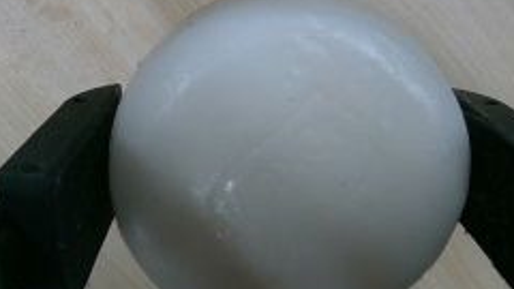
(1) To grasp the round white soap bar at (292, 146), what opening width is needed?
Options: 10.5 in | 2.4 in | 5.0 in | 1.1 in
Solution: 2.4 in
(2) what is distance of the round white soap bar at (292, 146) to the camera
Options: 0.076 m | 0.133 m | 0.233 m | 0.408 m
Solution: 0.076 m
